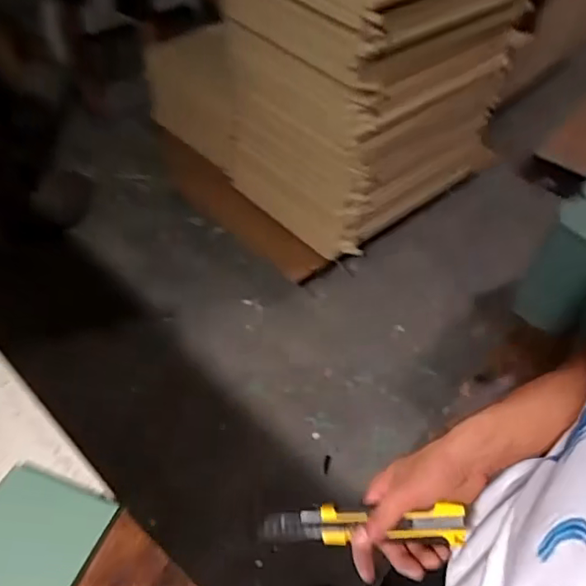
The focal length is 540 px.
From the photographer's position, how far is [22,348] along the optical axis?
5.040 ft

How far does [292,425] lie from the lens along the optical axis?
5.292 ft

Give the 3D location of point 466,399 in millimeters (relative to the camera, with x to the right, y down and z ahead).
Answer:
(503, 315, 1542)

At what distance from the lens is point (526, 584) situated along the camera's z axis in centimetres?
30.2

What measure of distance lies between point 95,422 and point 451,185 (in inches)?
69.98

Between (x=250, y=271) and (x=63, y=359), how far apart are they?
74.3cm

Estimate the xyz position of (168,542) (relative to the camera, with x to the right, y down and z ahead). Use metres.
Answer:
(-0.321, 0.648, 1.346)

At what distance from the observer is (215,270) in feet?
6.681

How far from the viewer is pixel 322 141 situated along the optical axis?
1774 mm

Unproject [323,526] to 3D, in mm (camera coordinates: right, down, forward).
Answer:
(27, 206, 458)

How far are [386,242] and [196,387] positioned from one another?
122.1 centimetres

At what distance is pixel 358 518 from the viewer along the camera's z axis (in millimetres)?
453

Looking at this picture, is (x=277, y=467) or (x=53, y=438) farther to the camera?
(x=277, y=467)

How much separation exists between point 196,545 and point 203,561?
0.045 metres

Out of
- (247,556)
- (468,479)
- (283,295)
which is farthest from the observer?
(283,295)

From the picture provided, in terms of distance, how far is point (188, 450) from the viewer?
60.89 inches

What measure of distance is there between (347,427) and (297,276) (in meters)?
0.622

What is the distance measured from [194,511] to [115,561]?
0.950 m

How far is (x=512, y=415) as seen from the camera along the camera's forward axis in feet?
1.464

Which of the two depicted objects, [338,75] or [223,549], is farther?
[338,75]

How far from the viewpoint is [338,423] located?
160.1 centimetres

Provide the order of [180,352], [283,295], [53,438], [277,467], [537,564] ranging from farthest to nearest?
[283,295] → [180,352] → [277,467] → [53,438] → [537,564]
